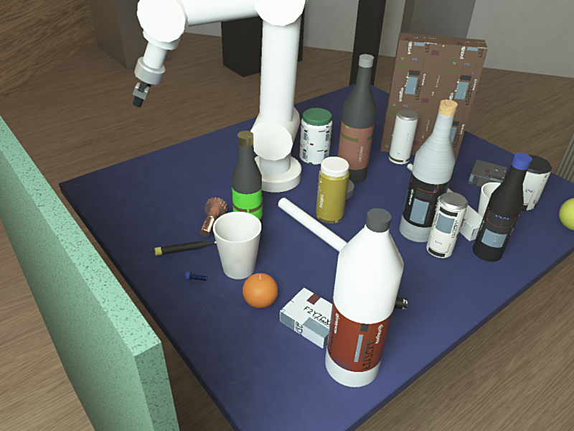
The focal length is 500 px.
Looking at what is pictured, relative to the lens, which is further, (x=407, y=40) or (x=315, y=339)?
(x=407, y=40)

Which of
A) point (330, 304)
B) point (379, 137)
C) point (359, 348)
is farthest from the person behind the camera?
point (379, 137)

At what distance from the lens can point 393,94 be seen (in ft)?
4.061

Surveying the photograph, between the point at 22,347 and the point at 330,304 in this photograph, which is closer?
the point at 330,304

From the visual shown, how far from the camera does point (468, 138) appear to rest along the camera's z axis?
1.412 metres

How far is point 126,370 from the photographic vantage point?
394 millimetres

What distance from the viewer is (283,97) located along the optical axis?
3.471 ft

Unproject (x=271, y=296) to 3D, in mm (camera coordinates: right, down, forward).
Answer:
(-27, 142, 879)

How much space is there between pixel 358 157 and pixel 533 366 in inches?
39.51

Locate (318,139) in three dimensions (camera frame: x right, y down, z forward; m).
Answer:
(0.077, -0.186, 1.230)

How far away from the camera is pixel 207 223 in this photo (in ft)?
3.400

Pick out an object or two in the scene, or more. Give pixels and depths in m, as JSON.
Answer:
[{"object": "can", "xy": [403, 136], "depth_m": 1.239}, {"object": "jar", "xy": [332, 189], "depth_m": 1.036}, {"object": "bolt", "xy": [195, 276], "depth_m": 0.948}, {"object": "bottle", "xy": [363, 302], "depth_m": 0.665}]

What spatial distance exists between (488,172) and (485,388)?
740 millimetres

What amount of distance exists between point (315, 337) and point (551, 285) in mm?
1451

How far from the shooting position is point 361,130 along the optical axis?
3.710 feet

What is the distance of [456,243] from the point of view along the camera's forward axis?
106.0 cm

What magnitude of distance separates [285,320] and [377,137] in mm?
710

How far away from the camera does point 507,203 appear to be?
0.932 meters
